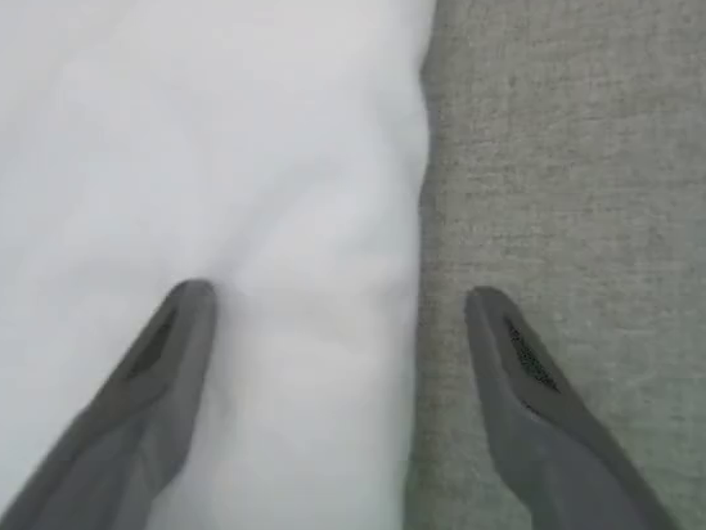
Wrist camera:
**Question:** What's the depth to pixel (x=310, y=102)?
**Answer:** 4.6 in

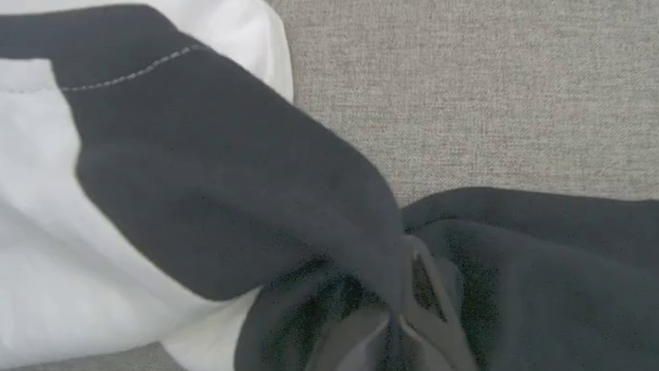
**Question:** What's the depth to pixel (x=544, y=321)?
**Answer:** 5.0 in

